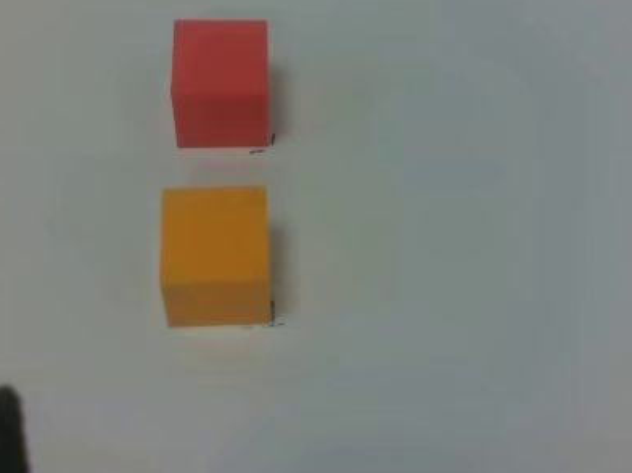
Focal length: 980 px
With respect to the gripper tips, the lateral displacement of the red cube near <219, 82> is 3 cm left.
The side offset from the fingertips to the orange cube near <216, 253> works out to 3 cm left.
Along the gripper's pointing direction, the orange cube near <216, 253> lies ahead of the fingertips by 23 cm.
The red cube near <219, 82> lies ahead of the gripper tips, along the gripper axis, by 30 cm.
